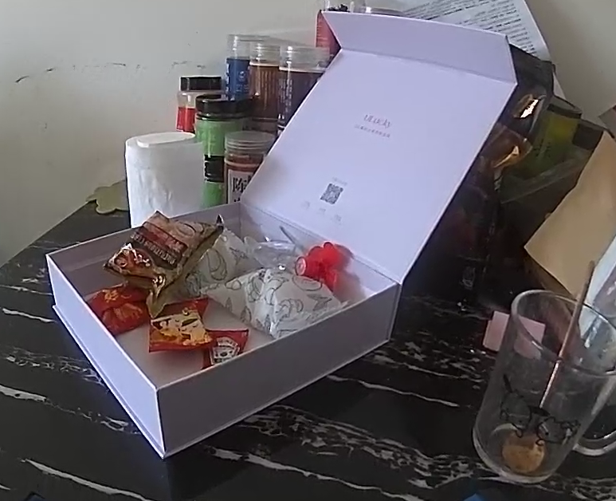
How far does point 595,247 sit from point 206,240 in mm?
385

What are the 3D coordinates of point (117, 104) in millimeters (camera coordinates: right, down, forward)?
(-299, -250, 735)

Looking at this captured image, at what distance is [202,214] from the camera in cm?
50.5

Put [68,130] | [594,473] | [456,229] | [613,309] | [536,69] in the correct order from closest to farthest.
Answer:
[594,473] → [613,309] → [536,69] → [456,229] → [68,130]

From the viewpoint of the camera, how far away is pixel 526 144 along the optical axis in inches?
16.46

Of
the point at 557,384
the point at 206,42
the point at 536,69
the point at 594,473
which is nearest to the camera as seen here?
the point at 557,384

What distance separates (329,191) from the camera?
18.60 inches

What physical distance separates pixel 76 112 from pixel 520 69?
0.676 m

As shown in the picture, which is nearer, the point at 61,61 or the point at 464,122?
the point at 464,122

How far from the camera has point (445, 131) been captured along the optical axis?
0.428 metres

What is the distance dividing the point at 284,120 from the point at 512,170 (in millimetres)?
270

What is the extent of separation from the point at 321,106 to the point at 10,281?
390mm

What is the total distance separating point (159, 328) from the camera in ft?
1.229

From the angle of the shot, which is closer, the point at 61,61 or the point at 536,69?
the point at 536,69

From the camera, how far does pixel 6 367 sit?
34.1cm

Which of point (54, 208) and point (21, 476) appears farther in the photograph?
point (54, 208)

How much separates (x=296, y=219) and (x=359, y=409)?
208 mm

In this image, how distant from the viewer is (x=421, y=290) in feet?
1.679

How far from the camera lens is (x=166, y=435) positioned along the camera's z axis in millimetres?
277

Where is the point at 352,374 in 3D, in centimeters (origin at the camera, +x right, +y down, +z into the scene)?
(3.6, 9.7, 37.7)

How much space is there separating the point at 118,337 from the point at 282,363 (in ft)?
0.499

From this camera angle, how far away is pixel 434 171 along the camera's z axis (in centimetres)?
41.6

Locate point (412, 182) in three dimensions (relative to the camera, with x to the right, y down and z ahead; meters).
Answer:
(0.092, -0.062, 0.425)
